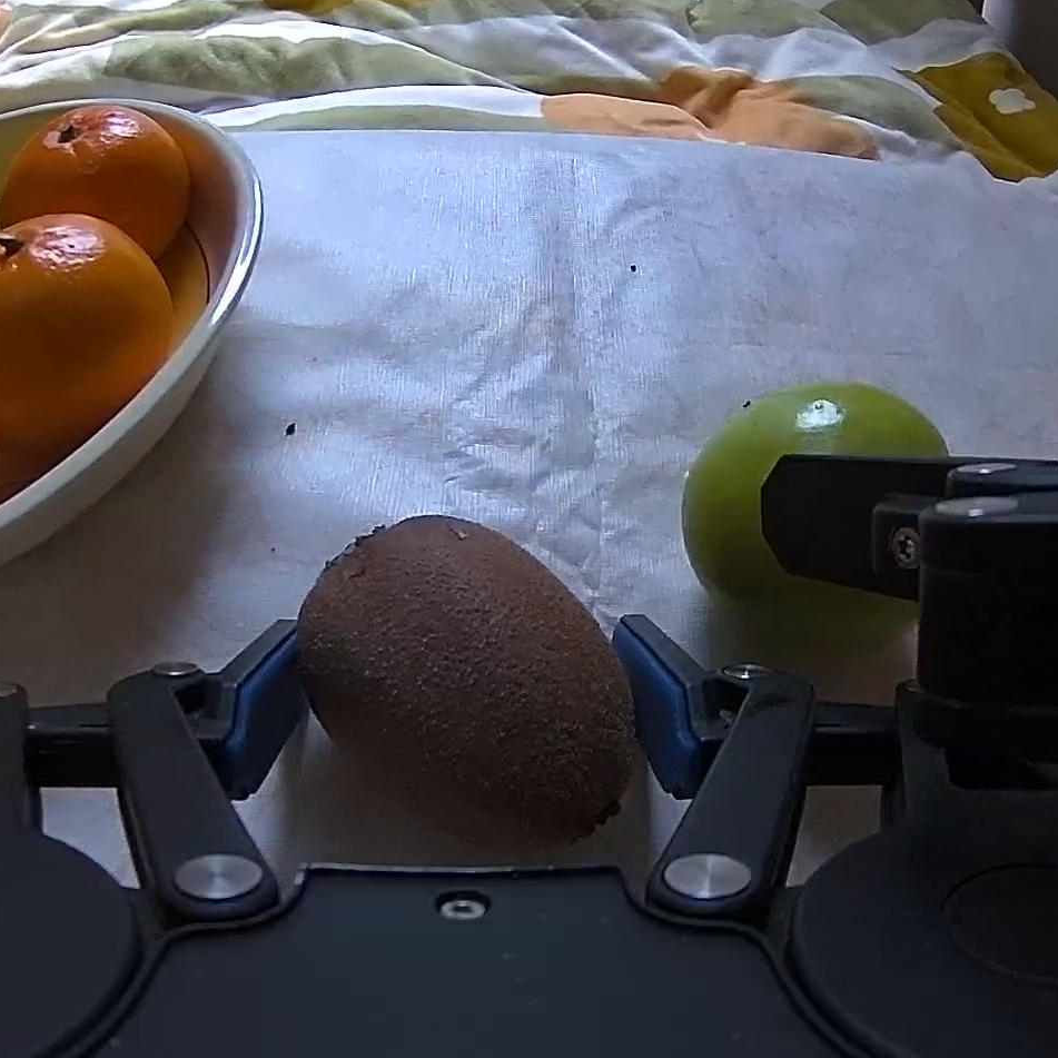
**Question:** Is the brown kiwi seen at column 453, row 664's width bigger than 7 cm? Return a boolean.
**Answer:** false

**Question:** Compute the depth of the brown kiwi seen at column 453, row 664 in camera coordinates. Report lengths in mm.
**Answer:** 119

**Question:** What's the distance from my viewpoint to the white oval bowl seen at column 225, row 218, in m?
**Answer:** 0.215

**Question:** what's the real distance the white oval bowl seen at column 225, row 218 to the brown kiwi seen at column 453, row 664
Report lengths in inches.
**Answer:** 5.9

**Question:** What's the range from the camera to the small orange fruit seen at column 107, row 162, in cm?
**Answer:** 20.4

